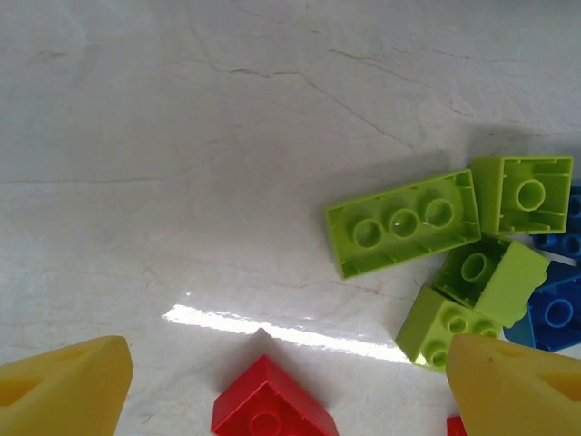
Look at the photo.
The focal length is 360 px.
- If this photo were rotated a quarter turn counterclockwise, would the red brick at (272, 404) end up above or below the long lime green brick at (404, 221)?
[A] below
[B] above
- [A]
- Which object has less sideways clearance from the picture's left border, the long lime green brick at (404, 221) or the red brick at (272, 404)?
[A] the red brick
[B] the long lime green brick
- [A]
